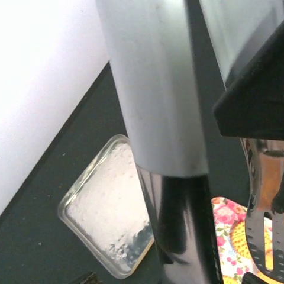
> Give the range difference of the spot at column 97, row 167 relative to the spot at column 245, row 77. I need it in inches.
16.7
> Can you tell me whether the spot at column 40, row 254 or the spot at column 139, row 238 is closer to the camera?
spot at column 139, row 238
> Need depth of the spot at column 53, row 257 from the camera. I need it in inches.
18.0
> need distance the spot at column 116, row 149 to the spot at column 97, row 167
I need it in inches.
1.9
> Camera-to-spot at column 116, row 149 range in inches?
19.2
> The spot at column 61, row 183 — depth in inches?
20.4
